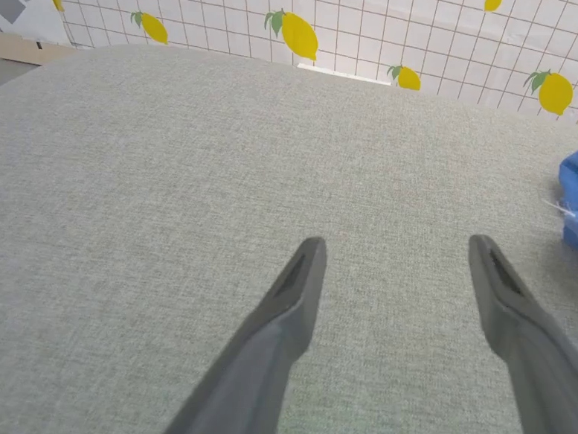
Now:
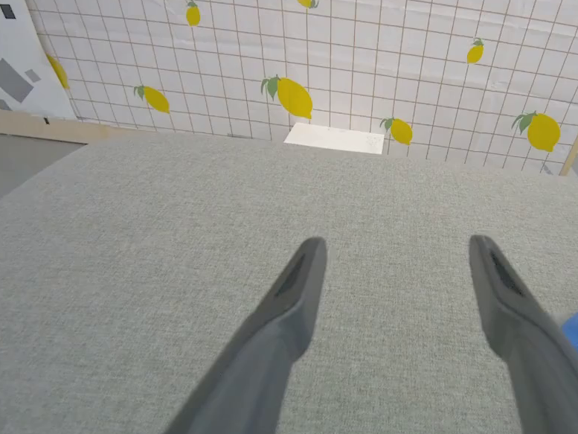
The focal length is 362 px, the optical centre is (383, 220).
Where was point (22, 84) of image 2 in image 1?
[14, 3]
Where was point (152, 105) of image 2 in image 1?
[150, 34]
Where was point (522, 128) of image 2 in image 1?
[534, 87]
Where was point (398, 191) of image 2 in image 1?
[406, 117]
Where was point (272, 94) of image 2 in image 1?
[276, 30]
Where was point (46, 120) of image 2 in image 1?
[38, 45]
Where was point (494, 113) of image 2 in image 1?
[507, 69]
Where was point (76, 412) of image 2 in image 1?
[55, 288]
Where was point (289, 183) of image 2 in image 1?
[291, 98]
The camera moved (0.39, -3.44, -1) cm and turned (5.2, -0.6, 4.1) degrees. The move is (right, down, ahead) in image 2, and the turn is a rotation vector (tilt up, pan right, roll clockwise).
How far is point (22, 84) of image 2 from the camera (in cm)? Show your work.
In image 1: (14, 3)
Lens distortion: too large to triangulate
Estimated depth ≈ 83.6 cm
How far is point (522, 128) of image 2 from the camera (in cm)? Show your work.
In image 1: (534, 87)
Lens distortion: small
Without the rotation = (534, 87) rotated by (-5.2, 0.6, -4.1) degrees = (525, 112)
Disparity in y = 112 - 128 = -16 px
Pixels from centre = 112 - 220 = -108 px
Depth = (focal length * move down - pixels from centre * move ahead) / disparity = (362 * (-3.44) - (-108) * (-1)) / (-16) = (-1245.28 - 108) / (-16) = -1353.28 / (-16) = 84.6 cm
